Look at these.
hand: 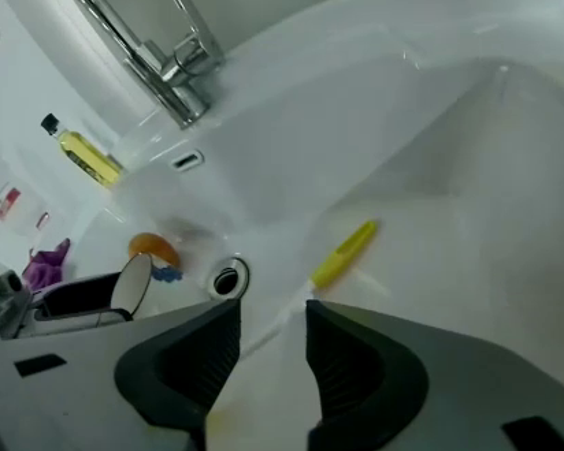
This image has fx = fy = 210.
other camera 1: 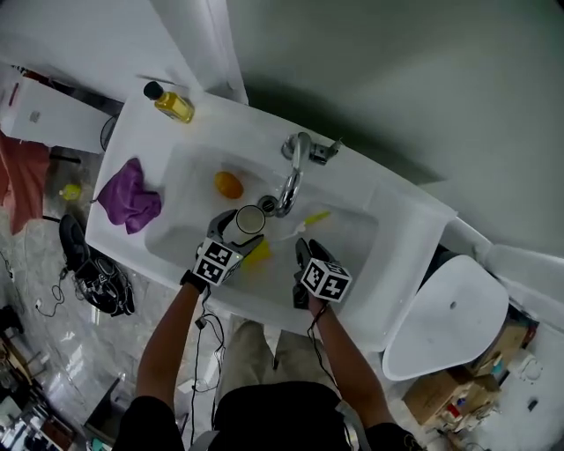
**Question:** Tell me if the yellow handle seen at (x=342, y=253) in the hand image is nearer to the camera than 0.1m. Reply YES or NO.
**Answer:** NO.

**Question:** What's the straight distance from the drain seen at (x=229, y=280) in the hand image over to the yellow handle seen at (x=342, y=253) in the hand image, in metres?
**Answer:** 0.138

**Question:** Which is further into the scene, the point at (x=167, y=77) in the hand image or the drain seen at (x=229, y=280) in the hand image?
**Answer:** drain seen at (x=229, y=280) in the hand image

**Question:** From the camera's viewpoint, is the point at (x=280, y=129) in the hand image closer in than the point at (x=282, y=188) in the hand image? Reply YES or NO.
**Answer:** YES.

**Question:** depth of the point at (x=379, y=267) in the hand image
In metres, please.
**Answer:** 0.173

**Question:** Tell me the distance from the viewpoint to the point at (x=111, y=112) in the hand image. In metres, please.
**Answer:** 0.299

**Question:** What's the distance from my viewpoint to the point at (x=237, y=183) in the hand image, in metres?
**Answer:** 0.207

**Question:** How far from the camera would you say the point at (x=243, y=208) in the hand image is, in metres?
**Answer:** 0.229

